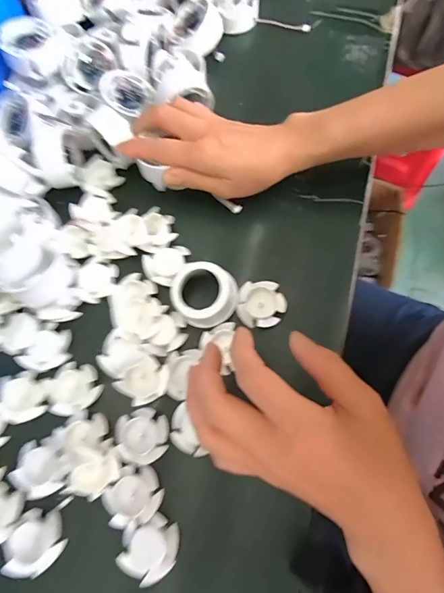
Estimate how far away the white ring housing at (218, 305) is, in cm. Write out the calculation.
Endpoints: (169, 295), (237, 295)
True span ≈ 5.8 cm
Span in pixels = 237 - 169 = 68 px
Focal length ≈ 380 px
Distance from the camera = focal length * true span / span in pixels = 380 * 5.8 / 68 = 32.4 cm
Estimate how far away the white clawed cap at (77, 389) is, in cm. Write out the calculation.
Endpoints: (45, 385), (103, 386)
True span ≈ 4.9 cm
Span in pixels = sqrt((103 - 45)^2 + (386 - 385)^2) = 58 px
Distance from the camera = focal length * true span / span in pixels = 380 * 4.9 / 58 = 32.1 cm
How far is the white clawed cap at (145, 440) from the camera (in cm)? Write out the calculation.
Endpoints: (142, 408), (141, 465)
True span ≈ 4.5 cm
Span in pixels = sqrt((142 - 141)^2 + (465 - 408)^2) = 57 px
Distance from the camera = focal length * true span / span in pixels = 380 * 4.5 / 57 = 30.0 cm
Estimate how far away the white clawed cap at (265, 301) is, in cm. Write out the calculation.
Endpoints: (237, 305), (287, 305)
True span ≈ 4.3 cm
Span in pixels = 287 - 237 = 50 px
Distance from the camera = focal length * true span / span in pixels = 380 * 4.3 / 50 = 32.7 cm
